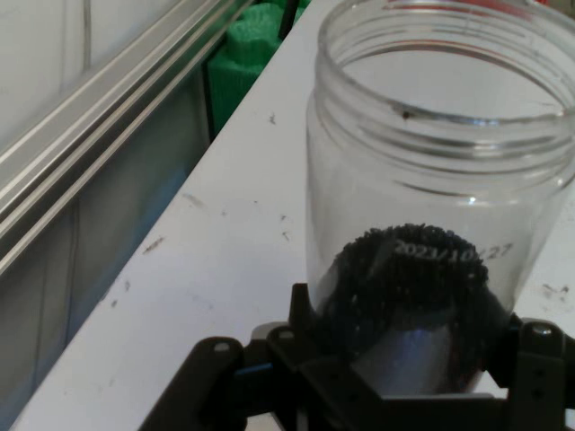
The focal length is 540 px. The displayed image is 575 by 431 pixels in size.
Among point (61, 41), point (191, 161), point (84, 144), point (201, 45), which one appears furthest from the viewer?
point (191, 161)

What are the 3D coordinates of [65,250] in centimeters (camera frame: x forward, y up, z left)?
(65.9, -4.3, 26.8)

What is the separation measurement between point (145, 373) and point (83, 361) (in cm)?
4.1

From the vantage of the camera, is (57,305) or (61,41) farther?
(57,305)

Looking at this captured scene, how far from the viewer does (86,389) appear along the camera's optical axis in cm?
32.1

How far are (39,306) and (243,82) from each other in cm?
39.4

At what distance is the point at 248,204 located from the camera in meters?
0.435

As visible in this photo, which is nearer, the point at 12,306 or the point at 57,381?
the point at 57,381

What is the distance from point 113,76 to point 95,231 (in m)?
0.218

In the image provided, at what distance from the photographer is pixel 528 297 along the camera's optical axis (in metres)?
0.371

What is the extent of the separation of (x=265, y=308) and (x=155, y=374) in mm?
80

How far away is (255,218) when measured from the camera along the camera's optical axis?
1.389ft

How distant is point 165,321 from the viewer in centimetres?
35.5

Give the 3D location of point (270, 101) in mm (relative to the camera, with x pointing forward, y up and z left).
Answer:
(541, 114, 17)

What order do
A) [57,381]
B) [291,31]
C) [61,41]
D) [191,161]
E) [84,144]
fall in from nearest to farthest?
[57,381]
[84,144]
[61,41]
[291,31]
[191,161]

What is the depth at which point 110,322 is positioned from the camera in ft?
1.164

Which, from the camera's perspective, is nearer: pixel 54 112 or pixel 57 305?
pixel 54 112

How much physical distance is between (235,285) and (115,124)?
27.5 cm

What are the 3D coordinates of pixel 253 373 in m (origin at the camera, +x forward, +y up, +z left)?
(0.136, -0.040, 0.008)

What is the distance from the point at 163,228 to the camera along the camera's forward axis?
415 millimetres

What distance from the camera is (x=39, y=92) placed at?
1.865ft

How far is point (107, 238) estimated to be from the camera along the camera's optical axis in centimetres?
74.4

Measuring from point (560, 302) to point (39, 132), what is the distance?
1.518ft
